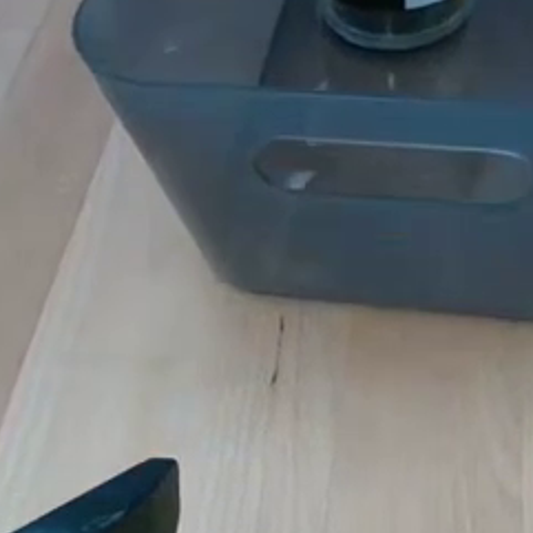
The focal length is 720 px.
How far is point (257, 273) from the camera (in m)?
0.196
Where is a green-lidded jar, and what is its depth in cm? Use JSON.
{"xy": [390, 7], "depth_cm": 23.0}
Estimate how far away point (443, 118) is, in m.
0.130
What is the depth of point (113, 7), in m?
0.157
